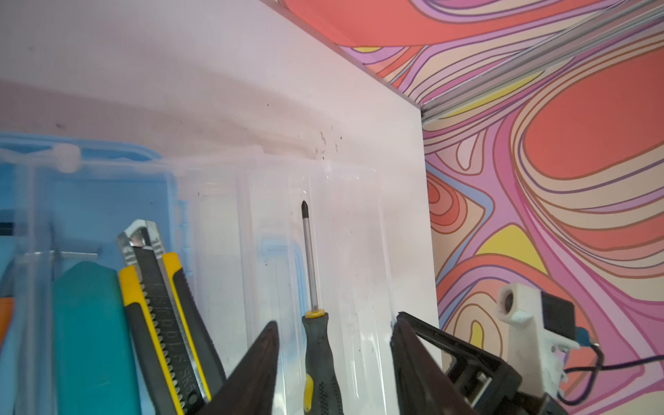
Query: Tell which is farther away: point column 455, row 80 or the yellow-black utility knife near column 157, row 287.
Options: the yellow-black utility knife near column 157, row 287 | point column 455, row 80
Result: point column 455, row 80
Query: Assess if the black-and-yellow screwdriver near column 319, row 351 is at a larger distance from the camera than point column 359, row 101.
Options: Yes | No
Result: No
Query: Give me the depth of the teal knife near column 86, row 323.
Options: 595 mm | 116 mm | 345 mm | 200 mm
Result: 116 mm
